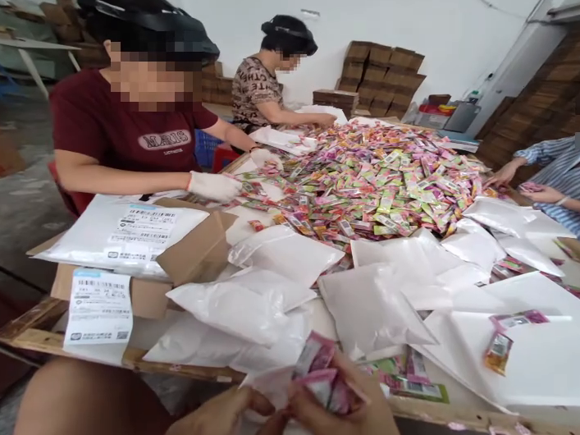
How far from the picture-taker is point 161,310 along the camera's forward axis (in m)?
0.37

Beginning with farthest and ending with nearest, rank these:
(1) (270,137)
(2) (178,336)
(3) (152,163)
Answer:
1. (1) (270,137)
2. (3) (152,163)
3. (2) (178,336)

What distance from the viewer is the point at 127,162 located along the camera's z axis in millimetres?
756

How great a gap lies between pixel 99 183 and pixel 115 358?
472 mm

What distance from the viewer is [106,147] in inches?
27.30

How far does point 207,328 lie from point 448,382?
38.7 cm

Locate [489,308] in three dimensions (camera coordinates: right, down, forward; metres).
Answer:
(0.415, 0.252, 0.492)

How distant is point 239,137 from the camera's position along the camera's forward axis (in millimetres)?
923

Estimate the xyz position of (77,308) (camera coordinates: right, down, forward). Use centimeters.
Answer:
(-29.2, 16.8, 37.7)

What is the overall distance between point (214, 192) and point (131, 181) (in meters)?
0.19

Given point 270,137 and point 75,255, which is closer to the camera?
point 75,255

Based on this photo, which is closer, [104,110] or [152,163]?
[104,110]

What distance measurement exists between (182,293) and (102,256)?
13.9 cm

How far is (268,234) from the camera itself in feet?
1.95

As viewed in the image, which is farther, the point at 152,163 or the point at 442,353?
the point at 152,163

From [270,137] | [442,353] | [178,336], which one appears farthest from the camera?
[270,137]

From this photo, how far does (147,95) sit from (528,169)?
266.5 cm

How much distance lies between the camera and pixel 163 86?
0.63 meters

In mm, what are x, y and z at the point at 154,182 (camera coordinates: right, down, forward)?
(-323, -110, 645)

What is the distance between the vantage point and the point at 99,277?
14.46 inches

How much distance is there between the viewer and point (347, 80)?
12.430 ft

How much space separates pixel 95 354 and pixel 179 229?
24.6 centimetres

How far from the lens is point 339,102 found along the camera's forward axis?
1.91 metres
